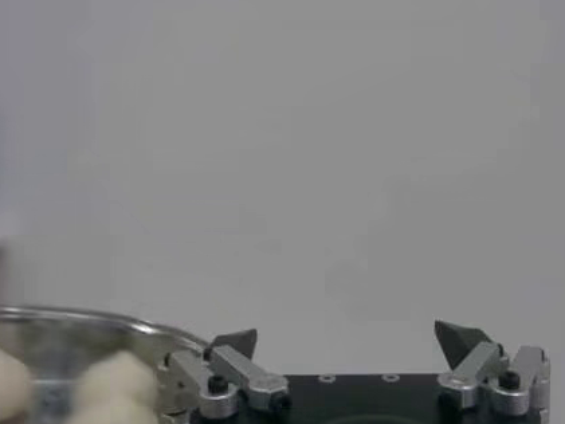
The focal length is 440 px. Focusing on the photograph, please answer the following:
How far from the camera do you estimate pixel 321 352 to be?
56.2cm

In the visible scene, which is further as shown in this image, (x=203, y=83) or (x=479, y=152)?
(x=203, y=83)

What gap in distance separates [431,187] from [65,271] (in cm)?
68.1

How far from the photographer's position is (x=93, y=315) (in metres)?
0.48

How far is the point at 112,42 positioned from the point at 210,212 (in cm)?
42.7

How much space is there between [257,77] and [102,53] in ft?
1.20

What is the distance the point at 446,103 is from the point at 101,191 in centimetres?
62.0

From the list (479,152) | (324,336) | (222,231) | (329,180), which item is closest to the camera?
(479,152)

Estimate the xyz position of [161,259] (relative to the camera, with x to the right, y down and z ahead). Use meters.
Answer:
(-0.198, 0.080, 0.754)

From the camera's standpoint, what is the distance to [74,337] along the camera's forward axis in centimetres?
47.2

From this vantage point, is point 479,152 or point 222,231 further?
point 222,231

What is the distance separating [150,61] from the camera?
845 mm

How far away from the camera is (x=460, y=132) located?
20.59 inches

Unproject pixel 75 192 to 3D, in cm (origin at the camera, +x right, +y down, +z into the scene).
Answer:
(-38.5, -3.5, 87.4)

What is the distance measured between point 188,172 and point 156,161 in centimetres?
7.5

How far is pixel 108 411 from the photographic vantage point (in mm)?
375

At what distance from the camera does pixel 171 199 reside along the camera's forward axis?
2.513ft

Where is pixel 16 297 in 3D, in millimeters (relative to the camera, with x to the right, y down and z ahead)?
(-511, 166, 899)

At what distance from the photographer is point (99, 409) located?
0.38 meters

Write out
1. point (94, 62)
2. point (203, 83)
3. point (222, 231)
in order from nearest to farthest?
point (222, 231) → point (203, 83) → point (94, 62)

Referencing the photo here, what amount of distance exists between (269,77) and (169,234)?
0.991ft

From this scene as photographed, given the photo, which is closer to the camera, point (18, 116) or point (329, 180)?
point (329, 180)

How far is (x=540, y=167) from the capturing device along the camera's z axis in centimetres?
47.1
